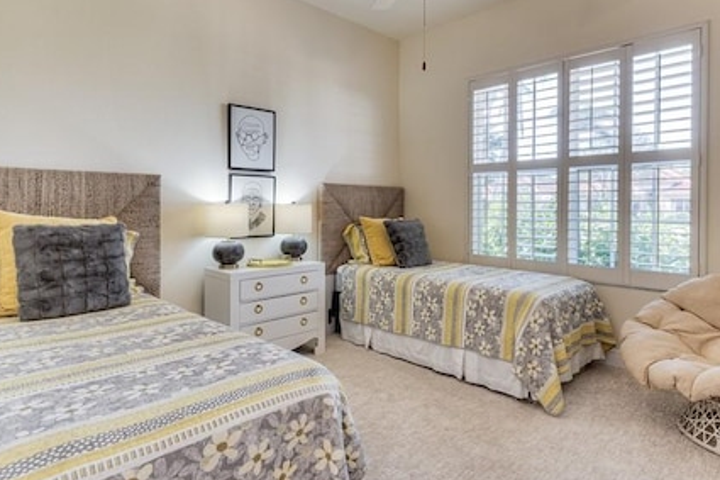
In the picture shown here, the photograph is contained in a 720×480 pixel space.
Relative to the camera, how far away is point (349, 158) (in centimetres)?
414

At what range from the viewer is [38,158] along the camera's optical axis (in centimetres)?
251

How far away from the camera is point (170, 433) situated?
1124 mm

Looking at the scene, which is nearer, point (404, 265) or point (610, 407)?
point (610, 407)

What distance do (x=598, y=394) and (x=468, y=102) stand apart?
260cm

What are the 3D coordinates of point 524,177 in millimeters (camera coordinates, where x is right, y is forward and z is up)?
(1389, 3565, 536)

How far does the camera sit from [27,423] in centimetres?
110

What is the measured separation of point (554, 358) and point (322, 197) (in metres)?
2.24

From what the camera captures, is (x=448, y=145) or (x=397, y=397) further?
(x=448, y=145)

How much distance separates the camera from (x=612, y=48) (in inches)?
118

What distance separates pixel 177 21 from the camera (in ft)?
9.75

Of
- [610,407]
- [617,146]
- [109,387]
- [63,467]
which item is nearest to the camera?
[63,467]

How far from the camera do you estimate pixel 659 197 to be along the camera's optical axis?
9.38ft

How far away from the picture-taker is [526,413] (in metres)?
2.50

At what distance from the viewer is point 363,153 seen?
4.25 metres

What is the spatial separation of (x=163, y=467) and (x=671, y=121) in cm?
334

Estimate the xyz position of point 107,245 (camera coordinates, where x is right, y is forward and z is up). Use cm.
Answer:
(-123, 222, -1)

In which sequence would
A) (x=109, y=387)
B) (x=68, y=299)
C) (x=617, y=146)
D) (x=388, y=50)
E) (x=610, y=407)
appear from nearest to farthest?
(x=109, y=387) → (x=68, y=299) → (x=610, y=407) → (x=617, y=146) → (x=388, y=50)

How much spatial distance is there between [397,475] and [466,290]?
4.27 feet

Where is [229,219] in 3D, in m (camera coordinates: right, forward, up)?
(-0.90, 3.08, 0.15)

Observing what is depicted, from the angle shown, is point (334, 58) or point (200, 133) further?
point (334, 58)

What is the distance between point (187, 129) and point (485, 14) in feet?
8.96

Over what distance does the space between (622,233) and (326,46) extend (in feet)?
9.46
